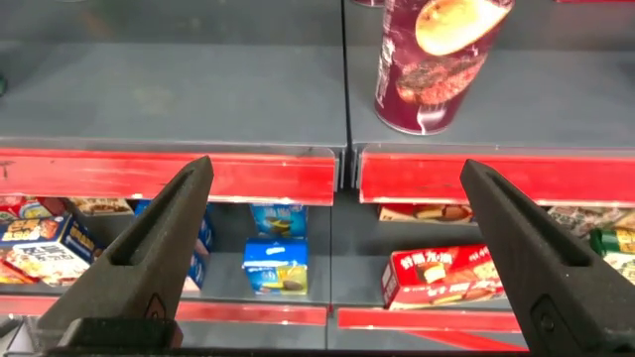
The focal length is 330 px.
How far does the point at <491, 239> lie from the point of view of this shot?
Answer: The depth is 0.104 m.
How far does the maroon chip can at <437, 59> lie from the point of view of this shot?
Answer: The depth is 0.204 m.
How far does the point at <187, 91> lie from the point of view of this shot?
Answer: The depth is 0.293 m.
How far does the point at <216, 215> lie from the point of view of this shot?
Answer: The depth is 0.664 m.
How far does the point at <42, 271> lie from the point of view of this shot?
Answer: The depth is 0.535 m.
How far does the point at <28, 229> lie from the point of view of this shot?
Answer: The depth is 0.482 m.
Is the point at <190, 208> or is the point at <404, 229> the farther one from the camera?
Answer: Looks like the point at <404, 229>.
